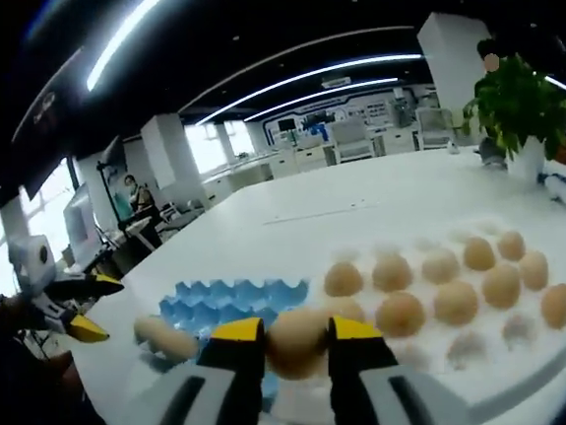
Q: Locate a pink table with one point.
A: I can't answer that: there isn't a pink table in the photo.
Q: Where in the image can you see a tan egg?
A: <296, 344>
Q: Check whether the camera can see a blue egg tray. (yes/no)
A: Yes
Q: distance camera the point at <282, 204>
No need to be exact. Reply in plain English.
A: The depth is 0.67 m.
